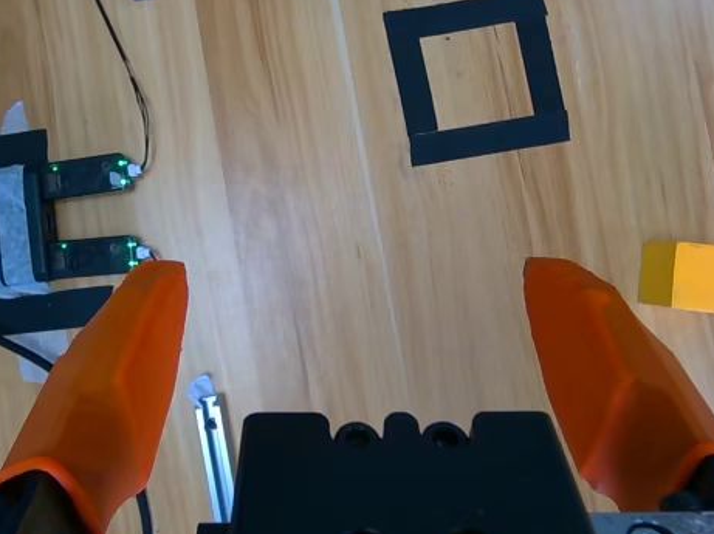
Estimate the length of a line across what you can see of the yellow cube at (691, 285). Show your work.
Real size: about 3.8 cm
Endpoints: (689, 309), (696, 243)
Size in pixels = sqrt((696 - 689)^2 + (309 - 243)^2) = 66 px
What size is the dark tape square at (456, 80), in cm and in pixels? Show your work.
Real size: about 10.0 cm
Endpoints: (401, 90), (555, 63)
Size in pixels = sqrt((555 - 401)^2 + (90 - 63)^2) = 156 px
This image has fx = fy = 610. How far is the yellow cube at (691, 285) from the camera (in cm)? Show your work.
Distance from the camera = focal length * real size / size in pixels = 610 * 3.8 / 66 = 35.1 cm
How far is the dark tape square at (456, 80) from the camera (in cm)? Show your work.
Distance from the camera = focal length * real size / size in pixels = 610 * 10.0 / 156 = 39.1 cm
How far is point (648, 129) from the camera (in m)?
0.384
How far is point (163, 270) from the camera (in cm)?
13.5
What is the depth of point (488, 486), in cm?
7.2
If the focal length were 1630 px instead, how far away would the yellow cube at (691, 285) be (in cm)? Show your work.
Distance from the camera = focal length * real size / size in pixels = 1630 * 3.8 / 66 = 93.8 cm
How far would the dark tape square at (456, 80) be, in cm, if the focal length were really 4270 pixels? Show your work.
Distance from the camera = focal length * real size / size in pixels = 4270 * 10.0 / 156 = 273.7 cm
